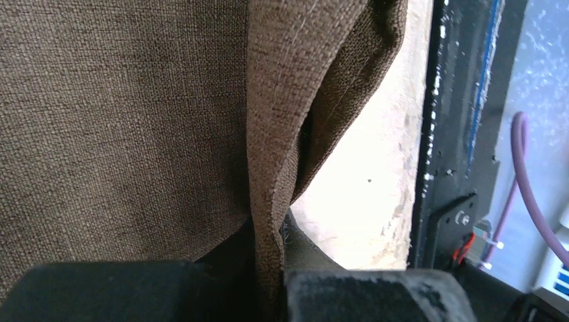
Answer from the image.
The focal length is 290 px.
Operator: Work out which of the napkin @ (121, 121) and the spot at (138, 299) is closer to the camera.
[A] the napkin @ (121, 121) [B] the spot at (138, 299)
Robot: B
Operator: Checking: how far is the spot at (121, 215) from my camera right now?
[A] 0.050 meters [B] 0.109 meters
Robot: B
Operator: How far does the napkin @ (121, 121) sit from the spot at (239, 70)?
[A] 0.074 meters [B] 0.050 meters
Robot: B
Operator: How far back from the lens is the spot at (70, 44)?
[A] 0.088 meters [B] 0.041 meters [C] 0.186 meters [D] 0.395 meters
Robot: A
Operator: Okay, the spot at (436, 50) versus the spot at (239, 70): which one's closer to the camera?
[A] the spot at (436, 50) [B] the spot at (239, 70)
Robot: B
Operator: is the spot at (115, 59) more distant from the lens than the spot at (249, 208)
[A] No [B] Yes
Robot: A
